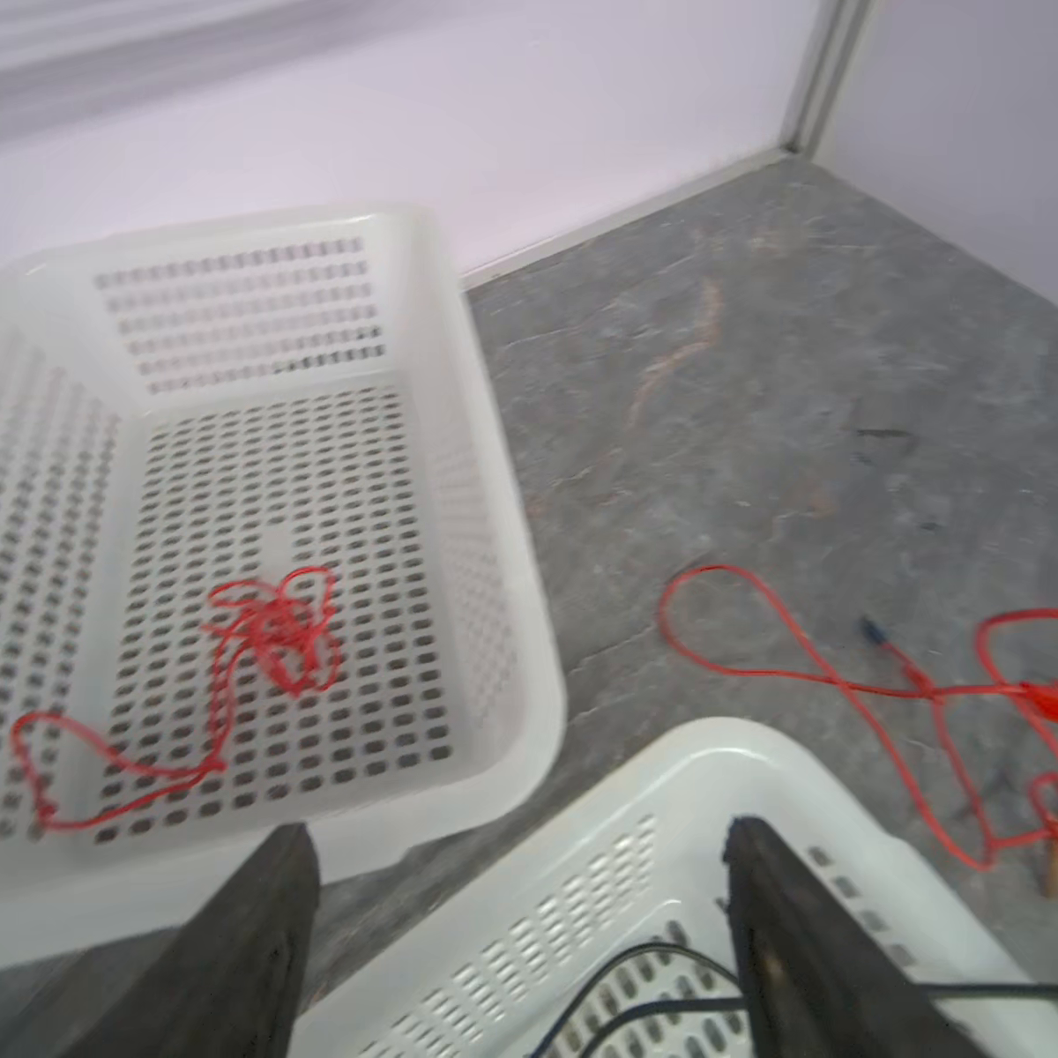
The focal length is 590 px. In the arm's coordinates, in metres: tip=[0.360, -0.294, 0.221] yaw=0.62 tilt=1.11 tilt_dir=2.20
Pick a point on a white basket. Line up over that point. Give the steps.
White basket: pixel (212, 406)
Spot straight below the gripper: (511, 931)
Error right in the picture ≈ -0.210 m
Error up in the picture ≈ 0.303 m
Picture right, in the arm's axes = (cos(yaw), sin(yaw)) = (cos(0.62), sin(0.62)) = (0.814, 0.581)
Picture up, in the arm's axes = (-sin(yaw), cos(yaw)) = (-0.581, 0.814)
Move = error right * picture right + error up * picture up = -0.210 * (0.814, 0.581) + 0.303 * (-0.581, 0.814) = (-0.347, 0.125) m
Goal = tip + move = (0.360, -0.294) + (-0.347, 0.125) = (0.013, -0.169) m
Length of the move = sqrt((-0.347)^2 + 0.125^2) = 0.369 m
Lined up to begin with (within 0.02 m)? 0.369 >= 0.02, so no
